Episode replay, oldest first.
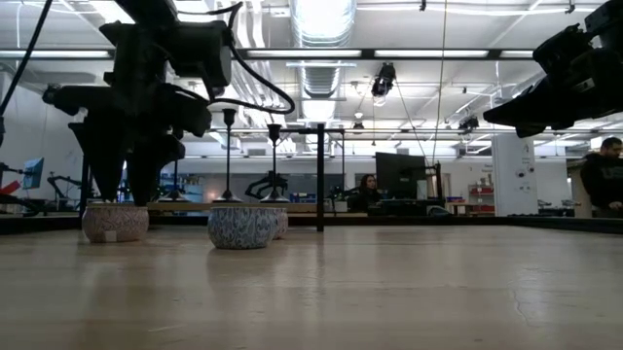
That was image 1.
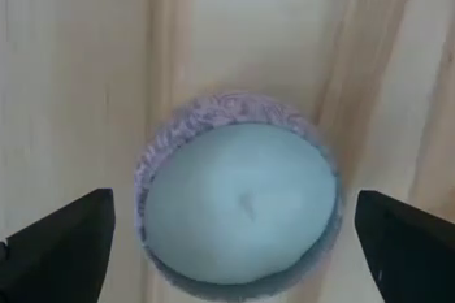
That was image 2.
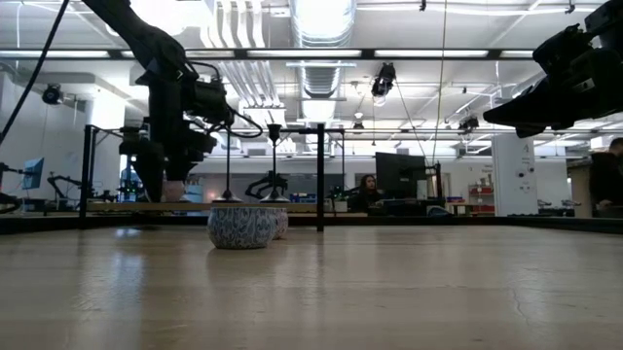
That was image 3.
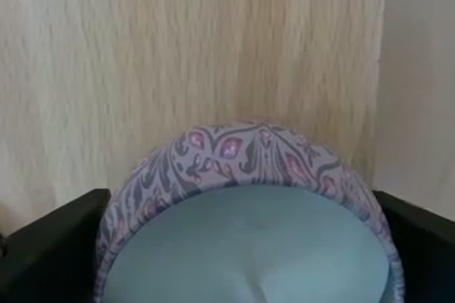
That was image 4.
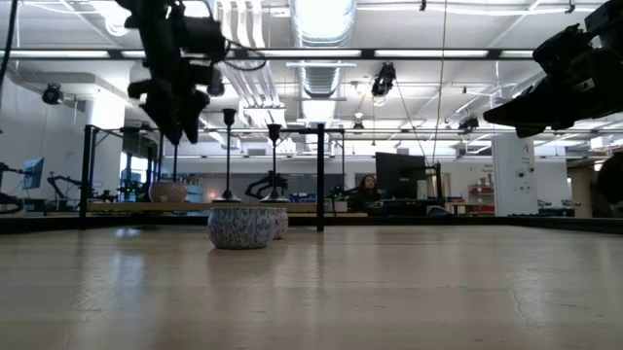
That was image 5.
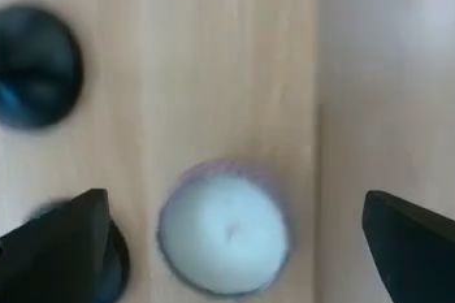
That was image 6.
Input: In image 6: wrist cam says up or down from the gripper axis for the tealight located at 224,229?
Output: To face the tealight located at 224,229 head-on, the arm should shift in its camera frame down.
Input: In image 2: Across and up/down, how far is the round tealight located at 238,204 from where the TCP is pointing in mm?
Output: In the wrist camera view, aligning the jaws with the round tealight located at 238,204 takes a move of 1 millimetre left and 4 millimetres up.
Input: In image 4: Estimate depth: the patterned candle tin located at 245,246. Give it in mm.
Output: In camera coordinates, the patterned candle tin located at 245,246 has a depth of 78 millimetres.
